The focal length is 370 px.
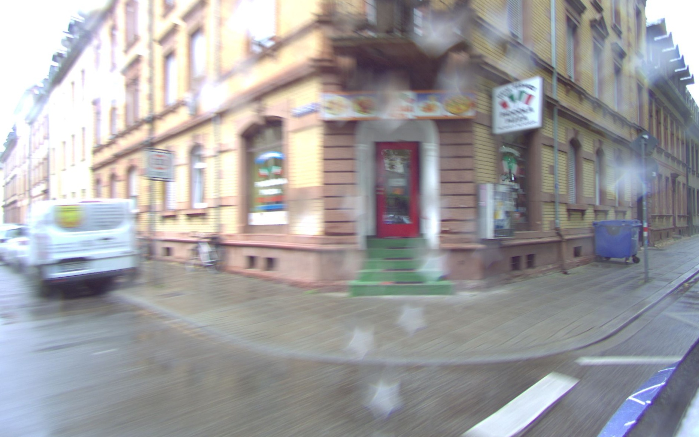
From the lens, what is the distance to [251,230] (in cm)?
887

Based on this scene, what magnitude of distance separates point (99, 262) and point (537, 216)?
1001 centimetres

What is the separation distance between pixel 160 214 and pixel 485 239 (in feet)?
35.4

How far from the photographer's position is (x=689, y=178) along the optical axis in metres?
25.5

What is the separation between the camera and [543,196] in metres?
9.13

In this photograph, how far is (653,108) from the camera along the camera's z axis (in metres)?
18.8

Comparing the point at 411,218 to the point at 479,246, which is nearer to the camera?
the point at 479,246

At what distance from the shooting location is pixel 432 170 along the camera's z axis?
730 centimetres

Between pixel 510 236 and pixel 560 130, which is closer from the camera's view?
pixel 510 236

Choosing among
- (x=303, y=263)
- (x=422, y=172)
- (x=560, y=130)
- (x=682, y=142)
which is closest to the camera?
(x=303, y=263)

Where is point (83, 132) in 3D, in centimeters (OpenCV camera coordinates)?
(-1554, -482, 2130)

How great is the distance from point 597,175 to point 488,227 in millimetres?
7702

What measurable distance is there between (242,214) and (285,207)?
171cm

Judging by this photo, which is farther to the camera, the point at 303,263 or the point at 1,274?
the point at 1,274

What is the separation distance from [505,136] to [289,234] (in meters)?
5.24

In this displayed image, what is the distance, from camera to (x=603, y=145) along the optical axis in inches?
499

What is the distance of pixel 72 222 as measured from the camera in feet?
24.4

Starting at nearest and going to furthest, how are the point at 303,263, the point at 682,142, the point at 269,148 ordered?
1. the point at 303,263
2. the point at 269,148
3. the point at 682,142

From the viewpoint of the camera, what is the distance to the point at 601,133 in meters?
12.7

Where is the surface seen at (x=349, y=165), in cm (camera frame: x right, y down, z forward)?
(0, -97, 707)

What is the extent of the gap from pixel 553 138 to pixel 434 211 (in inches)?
181

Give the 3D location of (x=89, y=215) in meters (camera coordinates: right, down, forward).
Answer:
(-5.42, -0.06, 7.62)

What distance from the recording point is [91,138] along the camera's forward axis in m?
19.7
